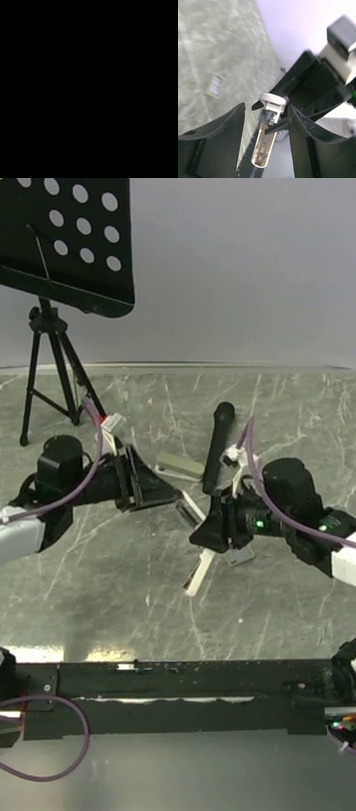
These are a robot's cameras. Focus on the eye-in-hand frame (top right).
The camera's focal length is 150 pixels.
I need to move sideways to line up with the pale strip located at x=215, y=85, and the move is 12.8 cm to the left.
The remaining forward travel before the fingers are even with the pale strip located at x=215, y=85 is 13.9 cm.
